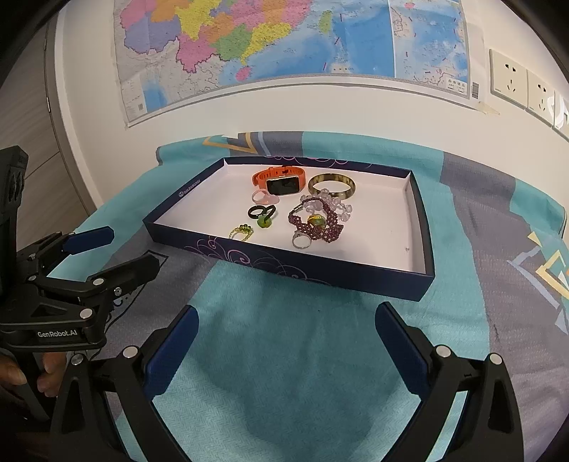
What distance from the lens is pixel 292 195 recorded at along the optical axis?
0.896 feet

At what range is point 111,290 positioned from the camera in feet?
0.294

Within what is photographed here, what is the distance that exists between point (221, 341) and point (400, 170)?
0.284m

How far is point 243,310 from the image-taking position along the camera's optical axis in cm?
16.1

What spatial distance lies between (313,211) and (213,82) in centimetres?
37.8

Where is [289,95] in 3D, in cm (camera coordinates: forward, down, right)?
(32.9, -27.5, 0.7)

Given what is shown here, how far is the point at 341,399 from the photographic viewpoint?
0.105 metres

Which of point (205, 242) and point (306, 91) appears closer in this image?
point (205, 242)

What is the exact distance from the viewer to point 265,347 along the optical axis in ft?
0.451

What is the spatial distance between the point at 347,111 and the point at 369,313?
32.9 centimetres

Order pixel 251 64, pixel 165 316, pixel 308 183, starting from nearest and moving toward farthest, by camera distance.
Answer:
pixel 165 316, pixel 308 183, pixel 251 64

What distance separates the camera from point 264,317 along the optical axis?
0.155m

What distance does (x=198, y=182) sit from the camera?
0.984 ft

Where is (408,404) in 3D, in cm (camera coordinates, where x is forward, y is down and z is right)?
(9.2, 9.8, 7.5)

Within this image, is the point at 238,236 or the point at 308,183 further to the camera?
the point at 308,183

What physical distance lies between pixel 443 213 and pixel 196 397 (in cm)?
31.4

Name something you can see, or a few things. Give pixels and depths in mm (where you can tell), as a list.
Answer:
- orange smartwatch (281,181): 264 mm
- pink ring (261,195)
- dark blue shallow box (320,273): 162 mm
- gold-green ring (242,230)
- horn-coloured bangle (331,187)
- purple beaded bracelet (316,224)

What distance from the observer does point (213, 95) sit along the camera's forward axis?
37.3 cm
